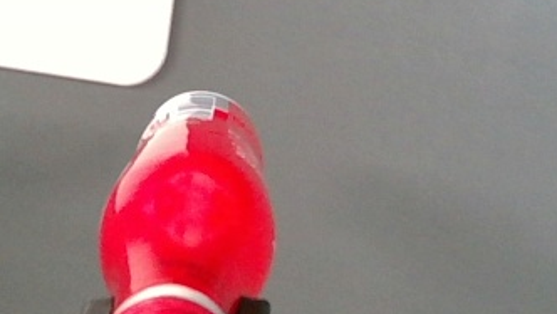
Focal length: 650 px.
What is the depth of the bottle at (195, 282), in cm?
16.5
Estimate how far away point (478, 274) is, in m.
0.550
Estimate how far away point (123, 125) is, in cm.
54.1
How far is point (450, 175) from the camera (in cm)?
54.0
